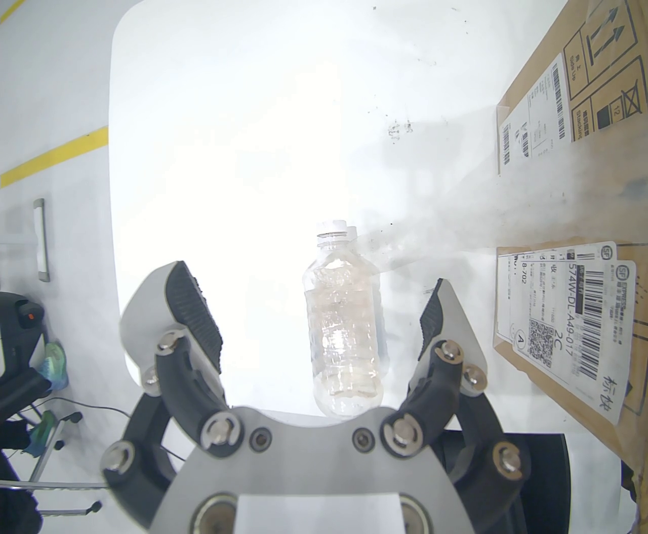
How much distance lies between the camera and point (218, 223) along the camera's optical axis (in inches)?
11.78

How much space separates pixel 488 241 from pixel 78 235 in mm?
1711

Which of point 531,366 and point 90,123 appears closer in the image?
point 531,366

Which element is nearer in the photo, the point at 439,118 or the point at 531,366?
the point at 531,366

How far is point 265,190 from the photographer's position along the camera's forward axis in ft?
0.923

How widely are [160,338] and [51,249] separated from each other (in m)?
1.862

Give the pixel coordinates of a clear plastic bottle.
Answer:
(344, 323)

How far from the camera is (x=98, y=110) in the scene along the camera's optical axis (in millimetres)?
1128

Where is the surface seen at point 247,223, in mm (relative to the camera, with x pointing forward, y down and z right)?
(289, -55, -81)

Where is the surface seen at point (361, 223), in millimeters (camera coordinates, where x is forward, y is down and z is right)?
(257, -49, 49)

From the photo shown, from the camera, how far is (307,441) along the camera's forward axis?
56mm

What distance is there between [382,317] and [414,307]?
0.034 m

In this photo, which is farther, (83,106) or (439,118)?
(83,106)

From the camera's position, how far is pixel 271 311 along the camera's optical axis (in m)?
0.289

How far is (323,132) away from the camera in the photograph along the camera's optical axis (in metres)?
0.260

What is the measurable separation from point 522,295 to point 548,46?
16.9cm

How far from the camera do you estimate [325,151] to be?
0.261 metres

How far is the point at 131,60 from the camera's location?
31.8 centimetres
